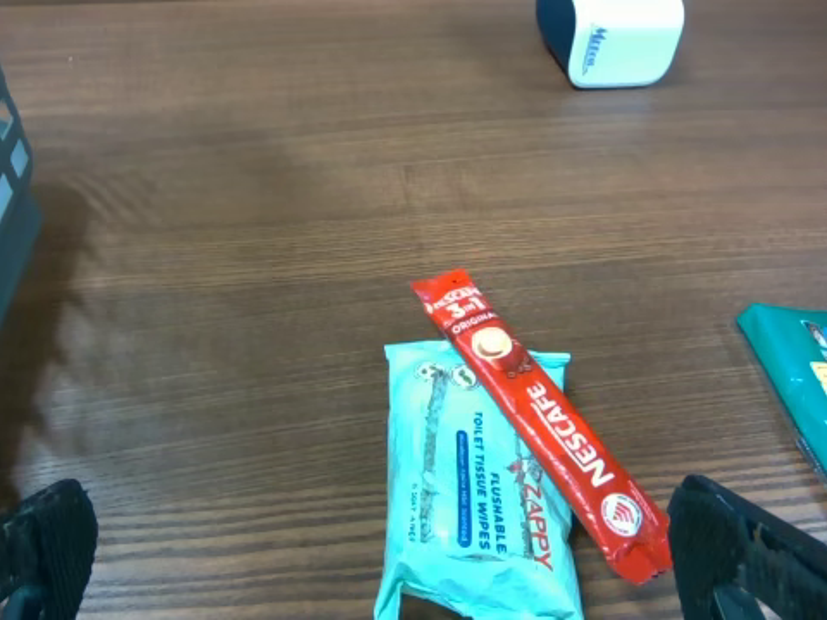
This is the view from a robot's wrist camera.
Say how the jaws should travel, in their own frame, to arrive at the red stick packet seen at column 626, row 522. (Unit: centimeters) No need to be exact. Spell it out.
Nine centimetres to the right, then eight centimetres down, then seven centimetres forward
Say how the jaws should travel, in their own frame, to arrive at the mint wipes packet seen at column 479, row 558. (Unit: centimeters) No need to be exact. Spell it out.
Three centimetres to the right, then nine centimetres down, then six centimetres forward
